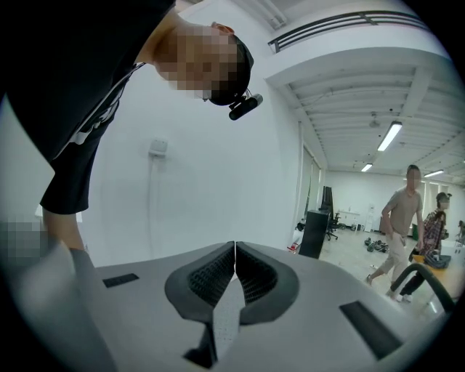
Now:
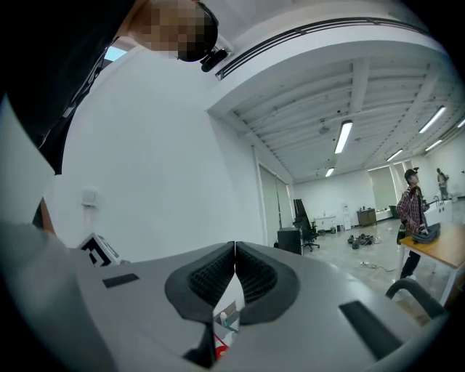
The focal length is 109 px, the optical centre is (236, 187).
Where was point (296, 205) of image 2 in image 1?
[325, 192]
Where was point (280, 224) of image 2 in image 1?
[307, 207]
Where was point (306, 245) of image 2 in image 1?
[326, 233]
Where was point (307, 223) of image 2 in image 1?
[331, 213]
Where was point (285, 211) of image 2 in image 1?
[313, 195]
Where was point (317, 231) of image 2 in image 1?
[339, 223]
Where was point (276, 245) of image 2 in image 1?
[300, 227]
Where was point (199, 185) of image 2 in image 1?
[257, 153]
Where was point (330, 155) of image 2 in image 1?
[372, 150]
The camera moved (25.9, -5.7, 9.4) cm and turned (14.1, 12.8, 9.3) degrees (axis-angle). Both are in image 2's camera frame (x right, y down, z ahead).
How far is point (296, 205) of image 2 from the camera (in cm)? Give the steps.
In image 1: (325, 192)
Lens distortion: too large to triangulate
Depth ≈ 452.9 cm
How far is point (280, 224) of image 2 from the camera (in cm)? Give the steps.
In image 1: (307, 207)
Lens distortion: too large to triangulate
Depth ≈ 333.4 cm
